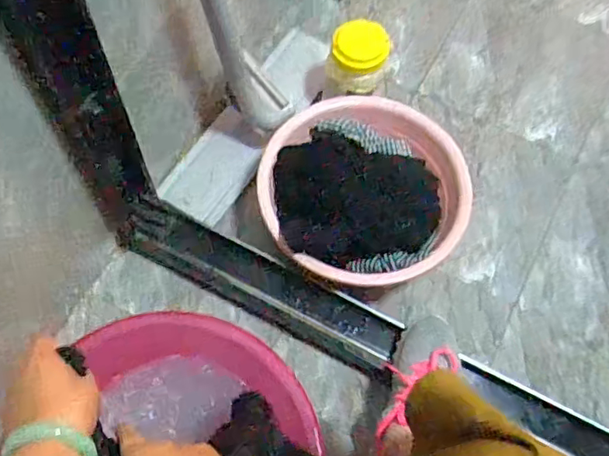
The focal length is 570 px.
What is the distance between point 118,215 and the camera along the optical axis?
865mm

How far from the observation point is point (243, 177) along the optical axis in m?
0.947

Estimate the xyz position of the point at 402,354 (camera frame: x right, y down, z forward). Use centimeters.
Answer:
(13.1, 17.1, 76.1)

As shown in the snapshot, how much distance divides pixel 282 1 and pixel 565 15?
62.8 cm

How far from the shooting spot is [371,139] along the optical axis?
0.862 meters

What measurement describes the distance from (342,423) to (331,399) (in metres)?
0.038

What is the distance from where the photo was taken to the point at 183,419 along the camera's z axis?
0.757m

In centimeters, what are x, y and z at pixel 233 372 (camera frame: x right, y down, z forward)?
(-9.7, 19.7, 75.5)

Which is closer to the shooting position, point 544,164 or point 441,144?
point 441,144

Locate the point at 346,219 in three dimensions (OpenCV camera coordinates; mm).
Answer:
(62, -12, 860)

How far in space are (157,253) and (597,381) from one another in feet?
2.325

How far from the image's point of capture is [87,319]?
87.3 cm

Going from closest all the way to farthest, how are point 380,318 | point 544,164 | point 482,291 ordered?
point 380,318 < point 482,291 < point 544,164

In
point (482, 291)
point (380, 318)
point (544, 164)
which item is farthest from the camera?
point (544, 164)

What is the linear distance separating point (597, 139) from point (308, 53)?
0.595 m

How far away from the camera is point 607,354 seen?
89.9 cm

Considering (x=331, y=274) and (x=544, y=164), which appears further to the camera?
(x=544, y=164)

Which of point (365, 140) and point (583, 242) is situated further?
point (583, 242)

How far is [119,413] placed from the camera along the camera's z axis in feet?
2.436

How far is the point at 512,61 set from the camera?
42.27 inches

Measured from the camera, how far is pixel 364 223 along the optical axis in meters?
0.850

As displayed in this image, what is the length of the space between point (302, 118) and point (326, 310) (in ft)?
0.991

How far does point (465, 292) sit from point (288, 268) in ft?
0.968
